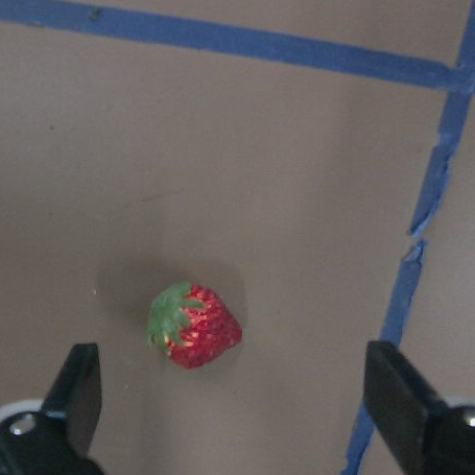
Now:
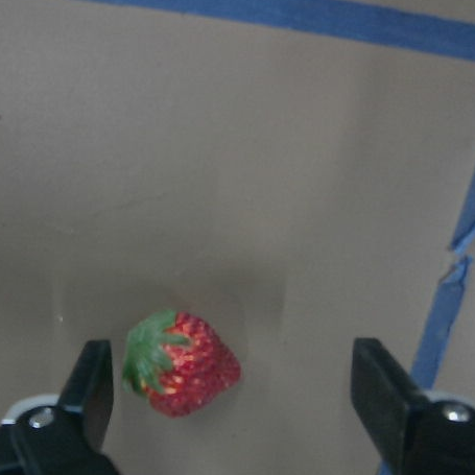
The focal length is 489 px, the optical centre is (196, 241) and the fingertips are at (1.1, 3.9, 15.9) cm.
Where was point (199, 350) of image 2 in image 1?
[211, 312]
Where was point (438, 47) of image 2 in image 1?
[396, 76]
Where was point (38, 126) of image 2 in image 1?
[82, 135]
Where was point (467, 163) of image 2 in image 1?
[420, 165]
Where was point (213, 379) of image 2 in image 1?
[222, 335]
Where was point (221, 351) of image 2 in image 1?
[227, 315]
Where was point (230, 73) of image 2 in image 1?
[235, 95]
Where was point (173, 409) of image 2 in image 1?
[190, 360]
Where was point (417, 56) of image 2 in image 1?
[379, 83]
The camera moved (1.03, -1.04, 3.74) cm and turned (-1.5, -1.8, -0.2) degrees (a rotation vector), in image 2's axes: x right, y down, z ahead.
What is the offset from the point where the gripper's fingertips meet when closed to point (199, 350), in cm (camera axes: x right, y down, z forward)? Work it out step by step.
In image 1: (211, 312)
Lens distortion: small
With the camera's turn undone = (211, 312) rotated by (1.5, 1.8, 0.2) degrees = (226, 299)
Shift in y = 299 - 350 = -51 px
Pixels from centre = 299 - 241 = 58 px
Depth = (focal length * move down - pixels from centre * move ahead) / shift = (489 * (-1.04) - 58 * 3.74) / (-51) = (-508.56 - 216.92) / (-51) = -725.48 / (-51) = 14.2 cm
Right of the camera = (x - centre x) * depth / focal length = (199 - 196) * 14.2 / 489 = 0.1 cm
Down from the camera = (y - centre y) * depth / focal length = (350 - 241) * 14.2 / 489 = 3.2 cm
Offset = (right, down, depth) - fingertips = (0.1, 3.2, 14.2) - (1.1, 3.9, 15.9) = (-1.0, -0.7, -1.7) cm
Between the fingers? maybe
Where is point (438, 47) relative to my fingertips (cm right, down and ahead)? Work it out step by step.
In image 1: (396, 76)
Lens distortion: small, but there's too little parallax to triangulate reliably
Estimated depth: about 13.9 cm
Right of the camera = (x - centre x) * depth / focal length = (438 - 196) * 13.9 / 489 = 6.9 cm
Down from the camera = (y - centre y) * depth / focal length = (47 - 241) * 13.9 / 489 = -5.5 cm
Offset = (right, down, depth) - fingertips = (6.9, -5.5, 13.9) - (1.1, 3.9, 15.9) = (5.8, -9.4, -2.0) cm
Between the fingers? no
